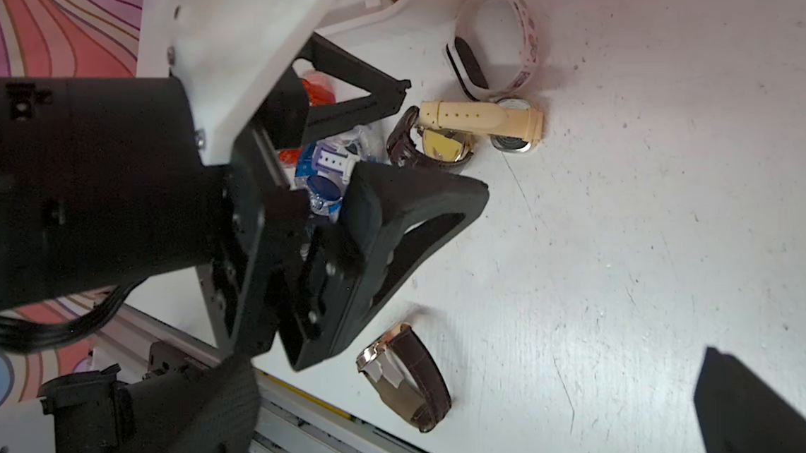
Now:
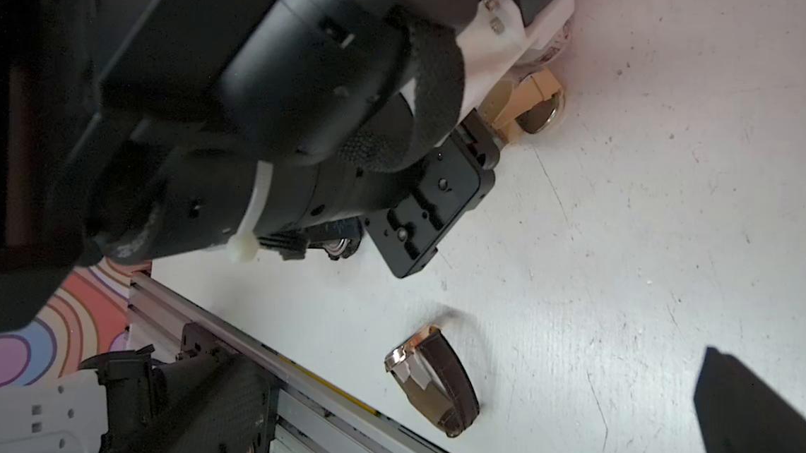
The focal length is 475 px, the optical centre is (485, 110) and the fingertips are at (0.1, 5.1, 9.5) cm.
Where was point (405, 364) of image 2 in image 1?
[376, 363]
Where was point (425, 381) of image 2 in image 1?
[398, 379]
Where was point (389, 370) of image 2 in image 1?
[361, 370]
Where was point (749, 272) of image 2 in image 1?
[698, 249]
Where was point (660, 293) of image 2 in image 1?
[618, 275]
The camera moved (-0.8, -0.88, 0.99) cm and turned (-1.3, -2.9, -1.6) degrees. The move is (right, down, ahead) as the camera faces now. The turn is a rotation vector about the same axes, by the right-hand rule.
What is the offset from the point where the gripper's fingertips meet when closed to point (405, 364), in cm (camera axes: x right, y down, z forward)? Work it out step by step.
Match in image 1: (376, 363)
Lens distortion: small
With the camera's turn undone = (376, 363) rotated by (1.3, 2.9, 1.6) degrees = (395, 344)
Shift in y = 344 - 364 = -20 px
Pixels from centre = 344 - 110 = 234 px
Depth = (focal length * move down - pixels from centre * move ahead) / shift = (475 * (-0.88) - 234 * 0.99) / (-20) = (-418 - 231.66) / (-20) = -649.66 / (-20) = 32.5 cm
Right of the camera ~ -5.5 cm
Down from the camera ~ 16.2 cm
From the fingertips = (right, down, depth) - fingertips = (-5.5, 16.2, 32.5) - (0.1, 5.1, 9.5) = (-5.6, 11.1, 23.0) cm
Is that point where the fingertips would close? no
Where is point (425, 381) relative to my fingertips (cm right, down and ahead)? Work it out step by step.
Match in image 1: (398, 379)
Lens distortion: small
With the camera's turn undone = (398, 379) rotated by (1.3, 2.9, 1.6) degrees = (416, 361)
Shift in y = 361 - 381 = -20 px
Pixels from centre = 361 - 110 = 251 px
Depth = (focal length * move down - pixels from centre * move ahead) / shift = (475 * (-0.88) - 251 * 0.99) / (-20) = (-418 - 248.49) / (-20) = -666.49 / (-20) = 33.3 cm
Right of the camera ~ -4.2 cm
Down from the camera ~ 17.7 cm
From the fingertips = (right, down, depth) - fingertips = (-4.2, 17.7, 33.3) - (0.1, 5.1, 9.5) = (-4.3, 12.6, 23.8) cm
Is that point where the fingertips would close? no
